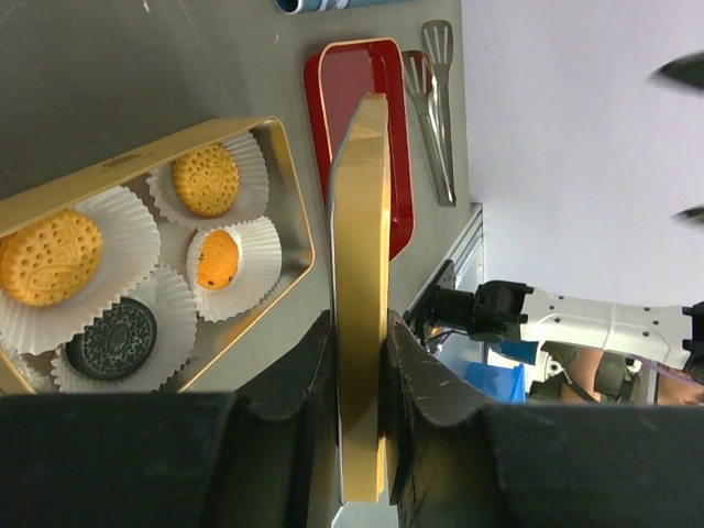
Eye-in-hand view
Question: depth check: point <86, 221> beyond point <286, 211>? True or false?
Answer: False

Question: point <198, 40> further from lens than point <534, 121>
True or false?
Answer: False

Question: Tell me which of point <356, 50> and point <193, 235> is more distant from the lens.
Answer: The farther one is point <356, 50>.

Question: Estimate how far point <277, 204> lies from point <286, 211> in the physical scene. Give it in inches.
Answer: Close to 0.3 inches.

Question: In this picture, how far from the camera is point <277, 204> (inches)?
Answer: Approximately 12.2 inches.

Question: Say how far point <534, 121> is from point <198, 40>. Give it in inches.
Answer: That's roughly 26.1 inches.

